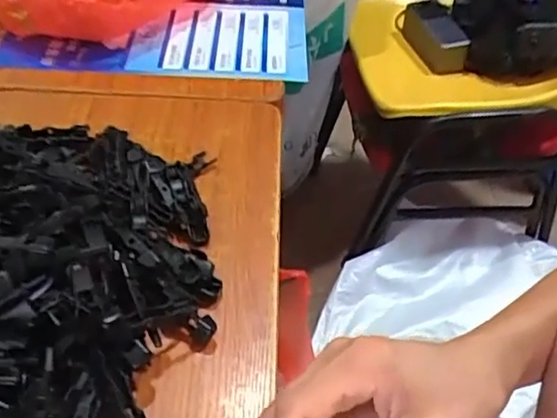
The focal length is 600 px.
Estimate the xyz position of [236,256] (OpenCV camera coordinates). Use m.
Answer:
(-0.028, 0.032, 0.401)

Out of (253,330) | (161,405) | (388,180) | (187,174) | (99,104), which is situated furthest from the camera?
(388,180)

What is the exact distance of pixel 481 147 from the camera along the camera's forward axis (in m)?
0.917

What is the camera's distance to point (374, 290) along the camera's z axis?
97.6 cm

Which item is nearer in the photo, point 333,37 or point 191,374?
point 191,374

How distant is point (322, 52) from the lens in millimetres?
1003

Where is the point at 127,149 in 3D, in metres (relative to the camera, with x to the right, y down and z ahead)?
(-0.111, -0.042, 0.445)

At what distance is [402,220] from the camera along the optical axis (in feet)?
3.262

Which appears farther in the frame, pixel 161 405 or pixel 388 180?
pixel 388 180

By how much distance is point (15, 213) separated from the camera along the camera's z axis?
0.356 metres

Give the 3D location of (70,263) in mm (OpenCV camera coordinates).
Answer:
(-114, 30, 326)

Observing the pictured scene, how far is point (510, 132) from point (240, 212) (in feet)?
2.012

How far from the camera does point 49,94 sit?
53.0 centimetres

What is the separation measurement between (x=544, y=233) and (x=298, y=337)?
49.3 cm

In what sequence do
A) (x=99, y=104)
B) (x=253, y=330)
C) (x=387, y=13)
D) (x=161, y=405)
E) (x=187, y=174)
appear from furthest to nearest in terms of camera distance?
(x=387, y=13), (x=99, y=104), (x=187, y=174), (x=253, y=330), (x=161, y=405)

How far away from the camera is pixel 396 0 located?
113.1 centimetres

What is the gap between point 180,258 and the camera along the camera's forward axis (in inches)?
14.72

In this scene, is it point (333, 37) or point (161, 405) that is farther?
point (333, 37)

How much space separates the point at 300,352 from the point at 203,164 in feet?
1.565

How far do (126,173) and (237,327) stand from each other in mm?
140

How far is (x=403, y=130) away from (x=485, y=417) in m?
0.669

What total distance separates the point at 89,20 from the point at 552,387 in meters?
0.469

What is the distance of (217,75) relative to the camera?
55.7 cm
